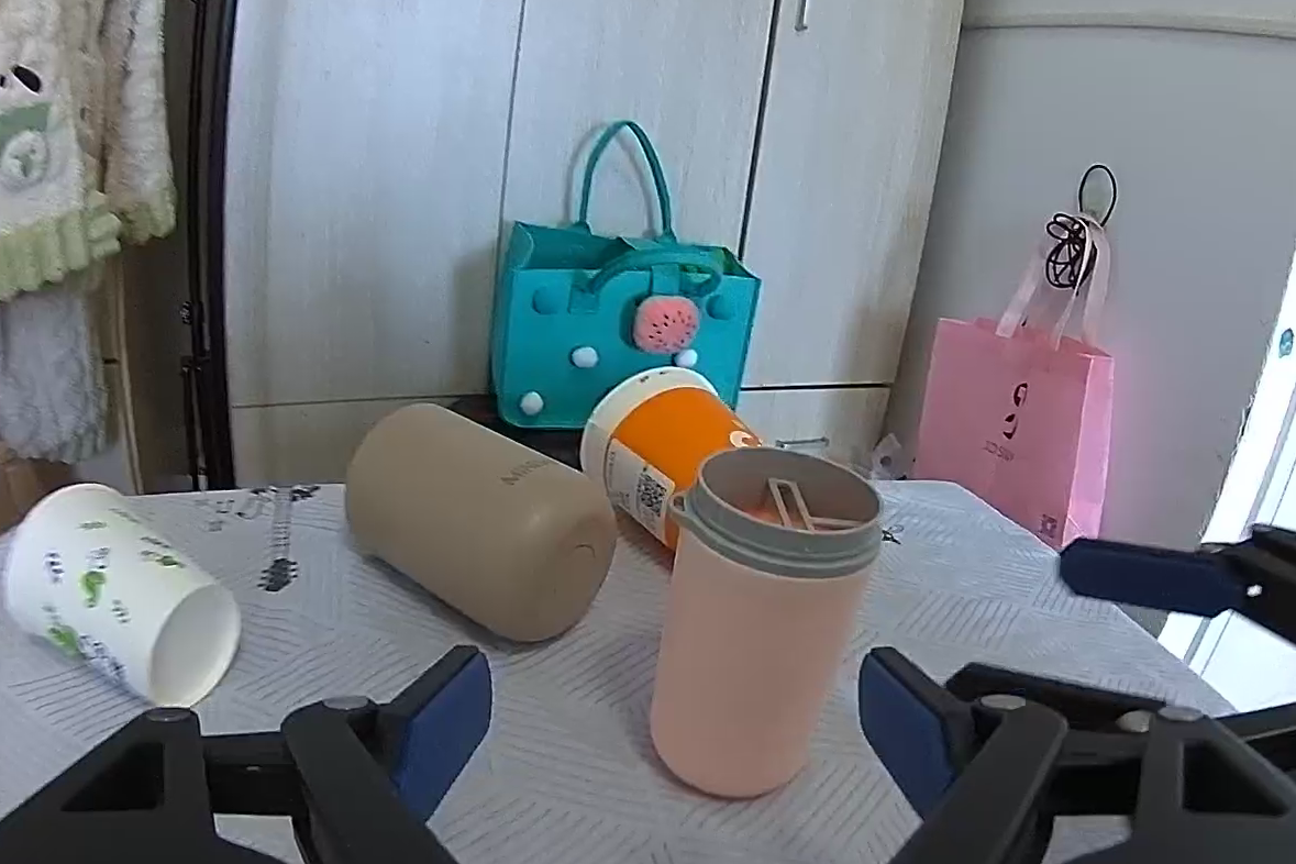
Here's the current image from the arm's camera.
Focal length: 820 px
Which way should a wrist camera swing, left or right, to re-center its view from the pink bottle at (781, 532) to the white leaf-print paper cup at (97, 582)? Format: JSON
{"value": "left"}
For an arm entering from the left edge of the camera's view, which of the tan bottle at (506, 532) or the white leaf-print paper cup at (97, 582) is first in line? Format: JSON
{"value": "the white leaf-print paper cup"}
